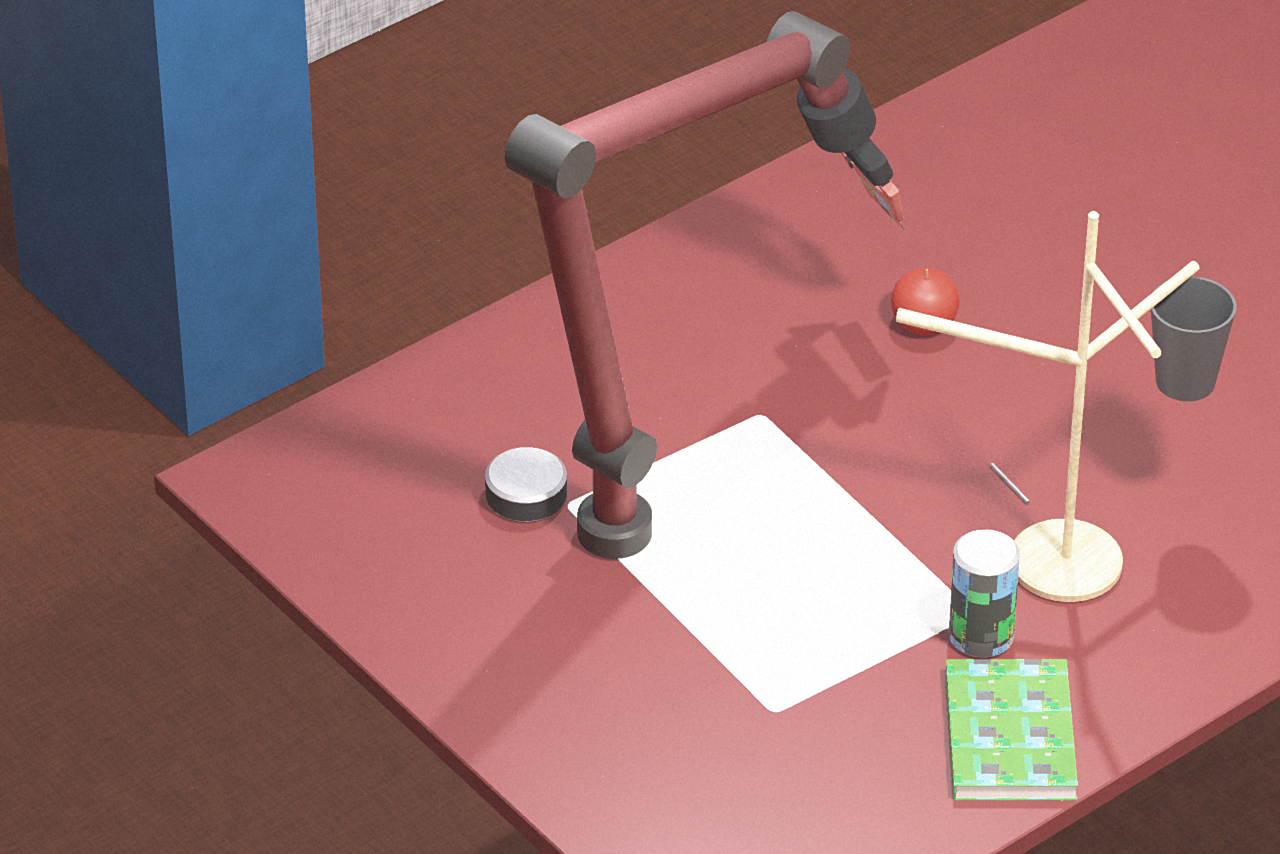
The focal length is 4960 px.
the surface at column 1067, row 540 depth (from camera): 5.07 m
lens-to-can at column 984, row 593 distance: 4.93 m
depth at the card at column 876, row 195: 5.27 m
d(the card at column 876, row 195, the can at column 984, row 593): 0.54 m
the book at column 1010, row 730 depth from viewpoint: 4.89 m
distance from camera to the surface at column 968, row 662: 4.96 m
